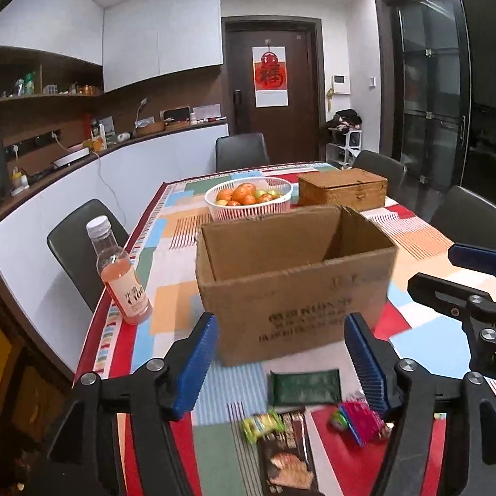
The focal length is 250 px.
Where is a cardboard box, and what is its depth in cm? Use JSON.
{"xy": [296, 282], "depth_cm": 25.1}
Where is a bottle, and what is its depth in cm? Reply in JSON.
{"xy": [122, 271], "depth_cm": 33.5}
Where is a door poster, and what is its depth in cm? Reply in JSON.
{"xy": [270, 75], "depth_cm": 200.3}
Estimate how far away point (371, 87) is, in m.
1.732
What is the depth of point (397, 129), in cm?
172.6
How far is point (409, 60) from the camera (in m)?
1.292
